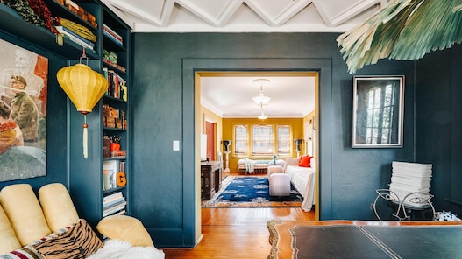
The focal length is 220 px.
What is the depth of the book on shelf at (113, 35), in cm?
226.6
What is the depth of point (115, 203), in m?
2.263
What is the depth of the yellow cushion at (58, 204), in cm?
158.5
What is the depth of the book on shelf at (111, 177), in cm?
226.6
